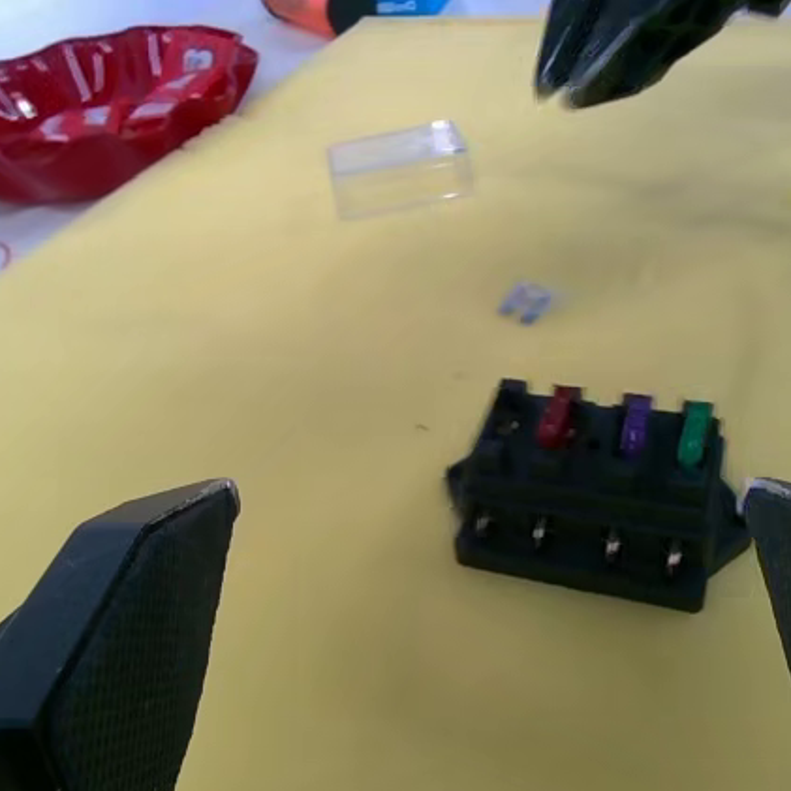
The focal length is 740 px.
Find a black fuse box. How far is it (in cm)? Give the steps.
Pixel: (583, 495)
Opposite edges: (582, 588), (619, 404)
Span in the image = √((619 - 582)² + (588 - 404)²) = 188 px
Physical span ≈ 4.8 cm
Distance from the camera = focal length × physical span / span in the image = 740 × 4.8 / 188 = 18.9 cm
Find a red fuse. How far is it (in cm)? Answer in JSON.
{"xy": [555, 433], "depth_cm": 18.3}
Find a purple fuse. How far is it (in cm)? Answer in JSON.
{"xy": [637, 404], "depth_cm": 18.3}
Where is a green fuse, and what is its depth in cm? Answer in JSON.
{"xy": [696, 410], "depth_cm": 17.9}
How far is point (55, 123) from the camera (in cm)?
50.4
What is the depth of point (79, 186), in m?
0.424
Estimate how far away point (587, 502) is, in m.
0.178
